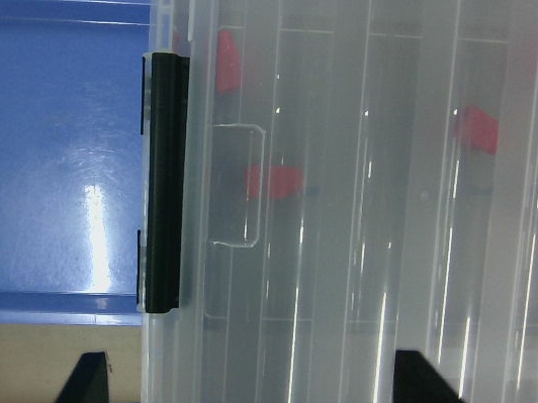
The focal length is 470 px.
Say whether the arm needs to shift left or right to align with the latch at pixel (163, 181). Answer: Left
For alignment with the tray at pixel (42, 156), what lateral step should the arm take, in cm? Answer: 19.3 cm left
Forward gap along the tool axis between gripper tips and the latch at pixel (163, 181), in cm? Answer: 16.2 cm
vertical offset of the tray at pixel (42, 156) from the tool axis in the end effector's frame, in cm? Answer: 5.6 cm up
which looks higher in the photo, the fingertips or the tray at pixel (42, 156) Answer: The tray at pixel (42, 156)
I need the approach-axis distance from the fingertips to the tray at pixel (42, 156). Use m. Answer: 0.332 m
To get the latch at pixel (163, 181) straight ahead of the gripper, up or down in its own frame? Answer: Up
